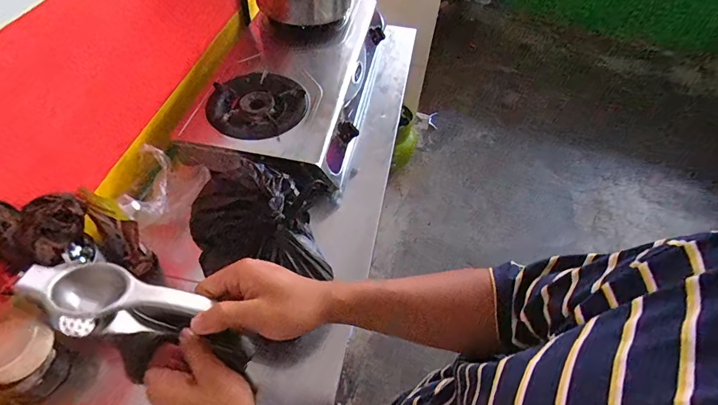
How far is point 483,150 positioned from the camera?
6.959 ft

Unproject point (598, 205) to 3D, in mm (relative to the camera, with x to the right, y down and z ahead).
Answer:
(1215, 11, 1991)

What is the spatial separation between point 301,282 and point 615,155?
2.055 metres

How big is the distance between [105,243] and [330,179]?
427 millimetres

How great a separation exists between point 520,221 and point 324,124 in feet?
4.615

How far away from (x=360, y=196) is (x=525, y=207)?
1.228m

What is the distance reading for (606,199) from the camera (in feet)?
6.503

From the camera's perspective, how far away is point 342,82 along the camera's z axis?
99.4cm

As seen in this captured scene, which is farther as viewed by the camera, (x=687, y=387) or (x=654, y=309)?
(x=654, y=309)

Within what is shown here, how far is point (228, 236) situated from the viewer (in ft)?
2.245

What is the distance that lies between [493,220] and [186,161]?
147.1 cm

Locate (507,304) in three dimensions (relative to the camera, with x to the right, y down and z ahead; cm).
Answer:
(16.6, 11.3, 44.5)

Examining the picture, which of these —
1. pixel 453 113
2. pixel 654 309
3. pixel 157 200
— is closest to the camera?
pixel 654 309

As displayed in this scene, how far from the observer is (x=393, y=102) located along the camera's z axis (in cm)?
108.5

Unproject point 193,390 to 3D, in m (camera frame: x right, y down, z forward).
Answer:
(-0.141, 0.160, 0.347)

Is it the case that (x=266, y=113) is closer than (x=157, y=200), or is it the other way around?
(x=157, y=200)

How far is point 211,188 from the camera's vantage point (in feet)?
2.373

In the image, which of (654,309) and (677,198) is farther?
(677,198)

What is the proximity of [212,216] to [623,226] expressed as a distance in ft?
6.338

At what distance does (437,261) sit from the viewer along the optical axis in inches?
70.24

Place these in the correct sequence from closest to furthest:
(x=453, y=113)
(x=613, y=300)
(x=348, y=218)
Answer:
(x=613, y=300) < (x=348, y=218) < (x=453, y=113)

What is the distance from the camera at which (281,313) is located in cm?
36.7

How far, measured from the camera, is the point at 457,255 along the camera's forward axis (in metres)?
1.819
